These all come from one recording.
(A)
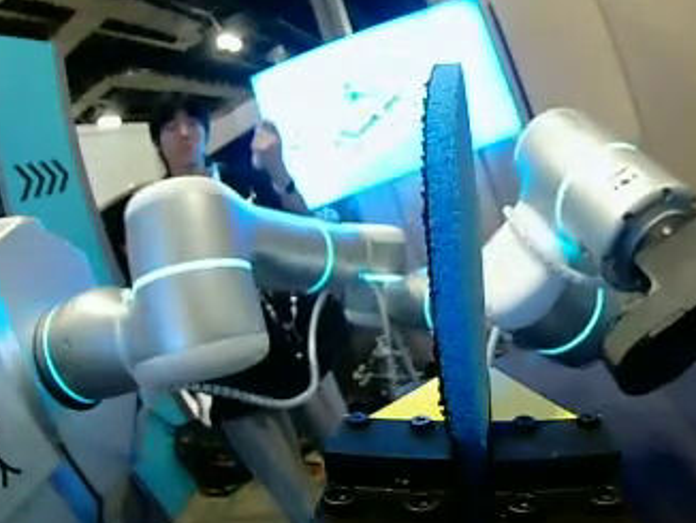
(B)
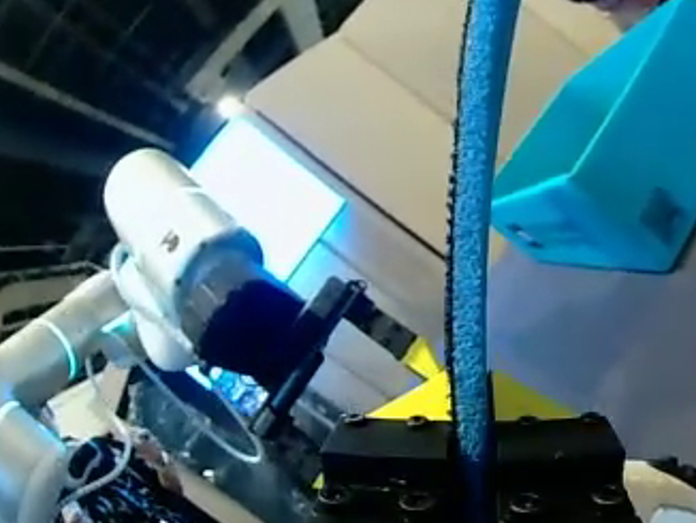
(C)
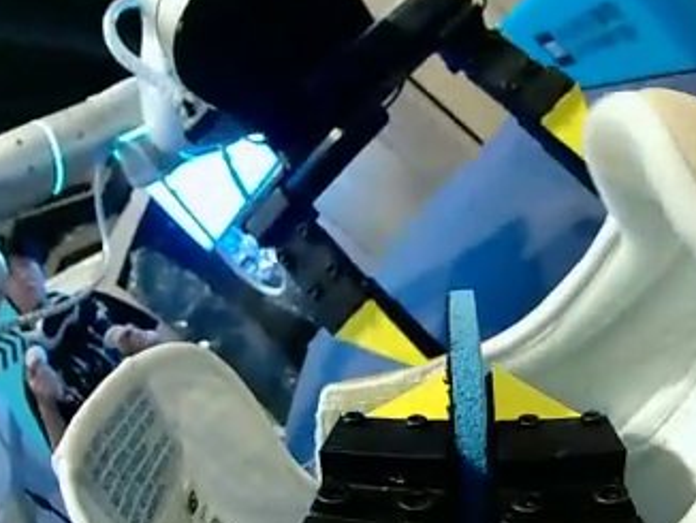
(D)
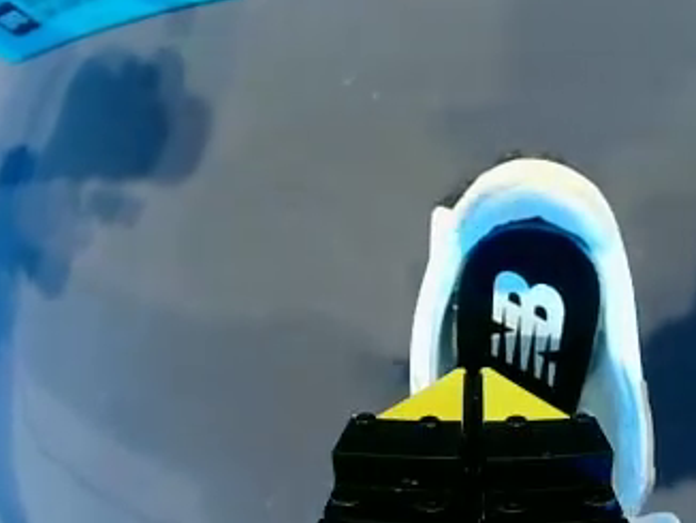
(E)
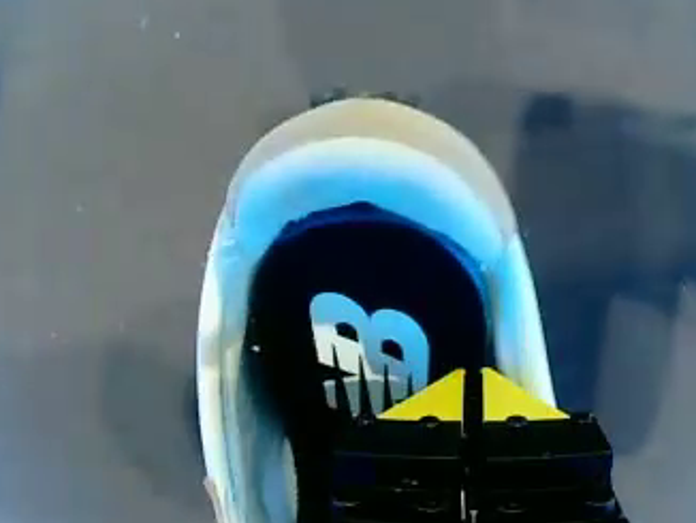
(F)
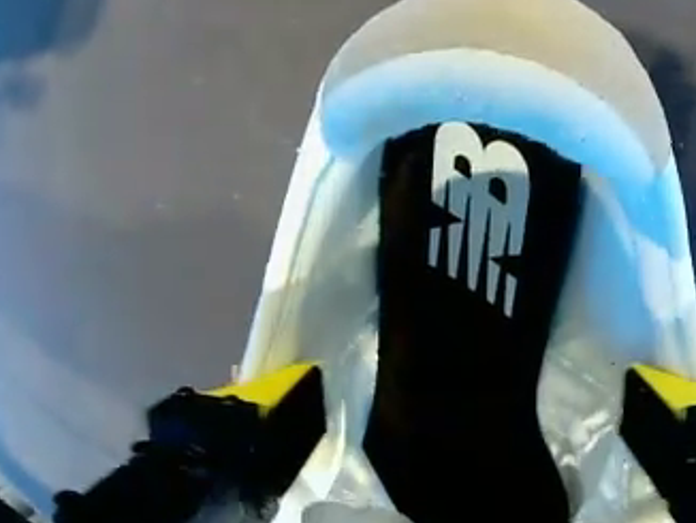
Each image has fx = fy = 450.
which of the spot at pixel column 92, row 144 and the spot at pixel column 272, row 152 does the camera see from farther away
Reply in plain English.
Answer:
Between the spot at pixel column 92, row 144 and the spot at pixel column 272, row 152, the more distant from the lens is the spot at pixel column 92, row 144.
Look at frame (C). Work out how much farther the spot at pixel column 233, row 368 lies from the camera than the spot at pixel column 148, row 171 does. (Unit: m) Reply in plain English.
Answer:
The spot at pixel column 233, row 368 is more remote from the camera than the spot at pixel column 148, row 171 by 1.88m.
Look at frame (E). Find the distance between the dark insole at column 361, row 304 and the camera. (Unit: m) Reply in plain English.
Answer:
The z-distance from the camera to the dark insole at column 361, row 304 is 0.10m.
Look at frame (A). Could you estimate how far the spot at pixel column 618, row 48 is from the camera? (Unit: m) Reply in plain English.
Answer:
Measured from the camera, the spot at pixel column 618, row 48 is 1.80m away.
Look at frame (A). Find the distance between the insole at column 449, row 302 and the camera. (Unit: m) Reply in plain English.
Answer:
The insole at column 449, row 302 has a depth from the camera of 0.08m.
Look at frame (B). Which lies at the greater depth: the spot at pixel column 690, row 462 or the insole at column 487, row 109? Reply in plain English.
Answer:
Seen from the camera, of the spot at pixel column 690, row 462 and the insole at column 487, row 109 the further one is the spot at pixel column 690, row 462.
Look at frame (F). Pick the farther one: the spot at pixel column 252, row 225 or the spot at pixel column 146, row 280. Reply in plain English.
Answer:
Checking the spot at pixel column 252, row 225 against the spot at pixel column 146, row 280, the farther from the camera turns out to be the spot at pixel column 146, row 280.
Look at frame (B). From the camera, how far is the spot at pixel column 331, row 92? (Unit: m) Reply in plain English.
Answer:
Relative to the camera, the spot at pixel column 331, row 92 sits at a depth of 2.12m.
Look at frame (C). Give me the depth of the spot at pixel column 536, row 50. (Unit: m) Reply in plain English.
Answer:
The range from the camera to the spot at pixel column 536, row 50 is 0.50m.
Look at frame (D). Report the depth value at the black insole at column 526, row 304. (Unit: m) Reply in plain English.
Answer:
Relative to the camera, the black insole at column 526, row 304 sits at a depth of 0.17m.
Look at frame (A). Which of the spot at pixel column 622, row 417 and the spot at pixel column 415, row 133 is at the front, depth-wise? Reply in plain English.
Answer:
Between the spot at pixel column 622, row 417 and the spot at pixel column 415, row 133, the one more in the foreground is the spot at pixel column 622, row 417.
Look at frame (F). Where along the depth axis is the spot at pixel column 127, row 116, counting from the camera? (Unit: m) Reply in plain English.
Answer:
The camera sees the spot at pixel column 127, row 116 at a depth of 0.20m.
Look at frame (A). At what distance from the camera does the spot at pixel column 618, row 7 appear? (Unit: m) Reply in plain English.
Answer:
The spot at pixel column 618, row 7 sits 1.73m from the camera.
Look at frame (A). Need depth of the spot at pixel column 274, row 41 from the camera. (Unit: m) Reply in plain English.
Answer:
The distance from the camera to the spot at pixel column 274, row 41 comes out to 5.16m.
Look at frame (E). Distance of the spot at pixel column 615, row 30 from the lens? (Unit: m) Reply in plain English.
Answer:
The estimated depth of the spot at pixel column 615, row 30 from the camera is 0.18m.
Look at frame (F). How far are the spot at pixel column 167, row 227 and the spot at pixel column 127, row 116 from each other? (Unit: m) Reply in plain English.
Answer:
As the crow flies, the spot at pixel column 167, row 227 to the spot at pixel column 127, row 116 is 0.06m.
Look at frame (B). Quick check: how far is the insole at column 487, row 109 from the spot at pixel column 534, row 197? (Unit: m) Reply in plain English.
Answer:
distance from the insole at column 487, row 109 to the spot at pixel column 534, row 197 is roughly 0.40m
